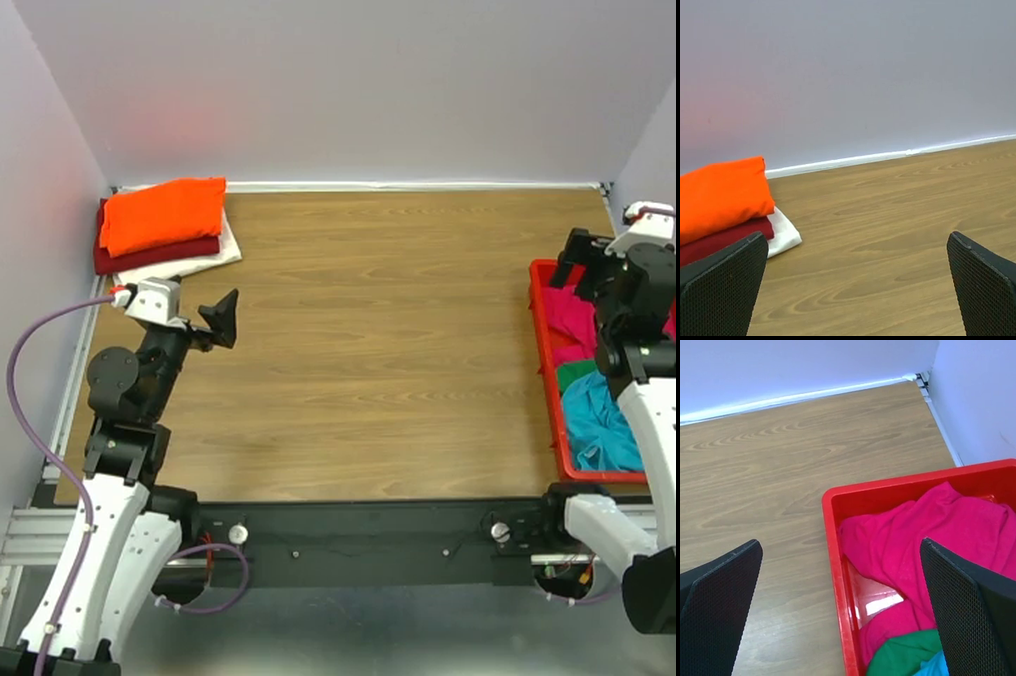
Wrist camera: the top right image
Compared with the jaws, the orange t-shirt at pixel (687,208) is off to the left.
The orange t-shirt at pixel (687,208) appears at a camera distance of 45.8 centimetres.
